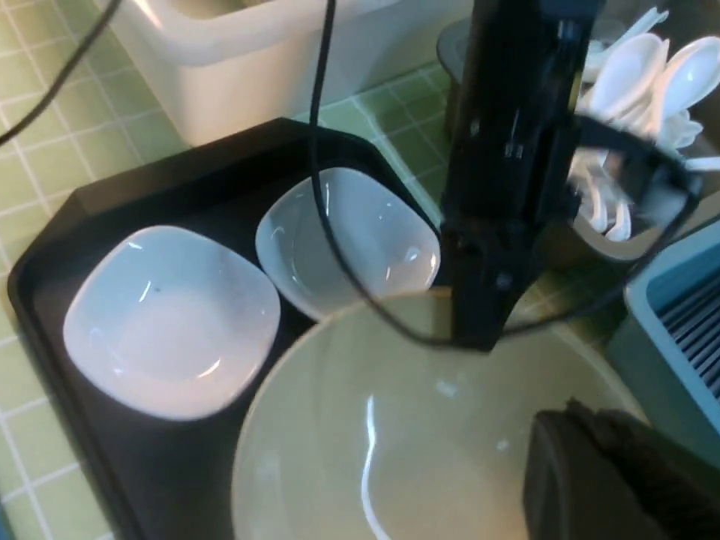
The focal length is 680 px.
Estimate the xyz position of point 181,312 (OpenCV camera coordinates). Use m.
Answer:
(-0.123, 0.029, 0.465)

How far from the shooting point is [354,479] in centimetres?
39.8

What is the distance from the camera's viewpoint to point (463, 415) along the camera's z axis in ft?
1.367

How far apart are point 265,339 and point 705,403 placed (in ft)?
0.901

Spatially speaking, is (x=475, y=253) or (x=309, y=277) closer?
(x=475, y=253)

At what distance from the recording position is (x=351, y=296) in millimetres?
493

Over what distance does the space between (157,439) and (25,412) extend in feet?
0.258

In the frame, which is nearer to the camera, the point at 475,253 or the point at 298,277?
the point at 475,253

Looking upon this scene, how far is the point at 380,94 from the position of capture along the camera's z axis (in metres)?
0.572

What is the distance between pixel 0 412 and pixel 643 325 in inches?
15.42

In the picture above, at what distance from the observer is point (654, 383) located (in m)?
0.453

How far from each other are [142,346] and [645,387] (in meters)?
0.340

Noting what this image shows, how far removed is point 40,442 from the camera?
1.291ft

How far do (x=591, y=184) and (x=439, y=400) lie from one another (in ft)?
0.640

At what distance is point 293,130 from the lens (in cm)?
51.1

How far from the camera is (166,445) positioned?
1.379 ft

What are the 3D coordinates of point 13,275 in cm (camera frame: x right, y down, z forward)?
(-21.8, 0.4, 42.3)

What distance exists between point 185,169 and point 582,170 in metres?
0.279

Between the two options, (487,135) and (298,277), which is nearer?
(487,135)

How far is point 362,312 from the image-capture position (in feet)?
1.227

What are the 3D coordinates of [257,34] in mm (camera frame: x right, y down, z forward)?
(-60, -138, 400)
